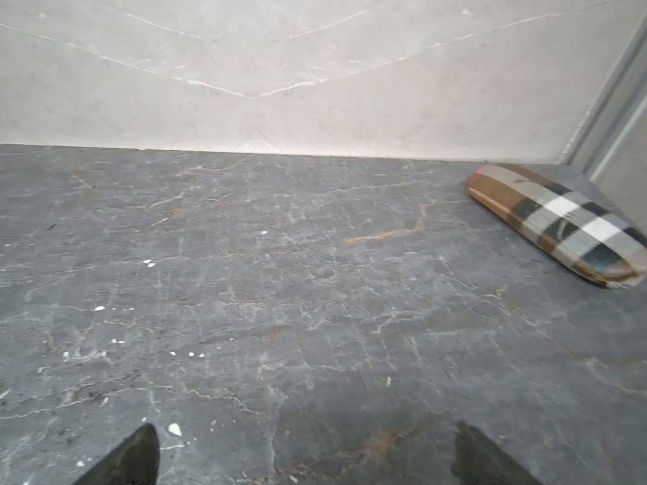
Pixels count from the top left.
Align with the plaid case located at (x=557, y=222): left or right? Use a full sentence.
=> In this image, the plaid case sits on the gripper's right.
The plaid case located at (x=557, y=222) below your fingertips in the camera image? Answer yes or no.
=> No.
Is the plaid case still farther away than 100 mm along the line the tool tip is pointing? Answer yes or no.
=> Yes
